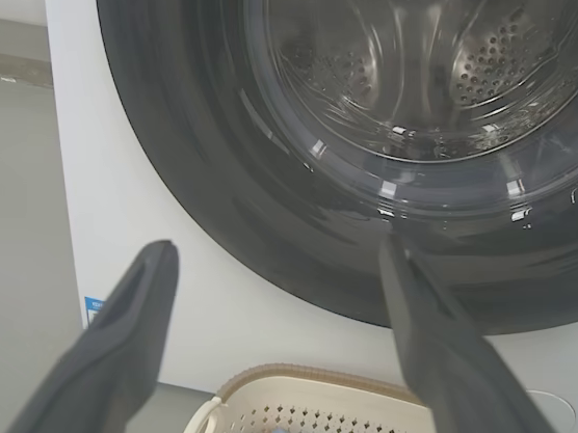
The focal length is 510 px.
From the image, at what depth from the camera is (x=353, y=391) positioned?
49.6 cm

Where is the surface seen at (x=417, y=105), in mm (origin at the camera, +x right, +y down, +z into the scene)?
(107, -92, 418)

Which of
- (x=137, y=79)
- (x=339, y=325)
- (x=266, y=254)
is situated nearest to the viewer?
(x=137, y=79)

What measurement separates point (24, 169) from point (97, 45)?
710 millimetres

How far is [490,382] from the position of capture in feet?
0.23

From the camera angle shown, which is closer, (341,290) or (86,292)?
(341,290)

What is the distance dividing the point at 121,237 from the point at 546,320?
37.5 cm

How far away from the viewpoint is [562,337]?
476 mm

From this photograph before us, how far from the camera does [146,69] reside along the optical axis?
0.36 meters

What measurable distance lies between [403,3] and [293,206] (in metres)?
0.18

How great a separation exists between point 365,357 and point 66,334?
1.305 ft

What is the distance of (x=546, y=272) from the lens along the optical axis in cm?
38.8

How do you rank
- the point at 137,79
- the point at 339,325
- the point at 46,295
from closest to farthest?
the point at 137,79 → the point at 339,325 → the point at 46,295

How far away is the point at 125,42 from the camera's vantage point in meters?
0.35

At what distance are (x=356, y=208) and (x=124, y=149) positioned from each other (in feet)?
0.66

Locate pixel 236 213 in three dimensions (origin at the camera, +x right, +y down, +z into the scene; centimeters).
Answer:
(-4.2, -0.3, 41.7)

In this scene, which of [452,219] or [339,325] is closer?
[452,219]

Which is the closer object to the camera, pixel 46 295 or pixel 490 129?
pixel 490 129

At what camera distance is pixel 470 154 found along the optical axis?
0.42 m

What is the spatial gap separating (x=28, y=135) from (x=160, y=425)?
2.560ft

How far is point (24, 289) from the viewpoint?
73.3 centimetres

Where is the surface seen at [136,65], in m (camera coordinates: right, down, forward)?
(-0.108, -0.108, 0.360)

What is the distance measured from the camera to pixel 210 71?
373 mm
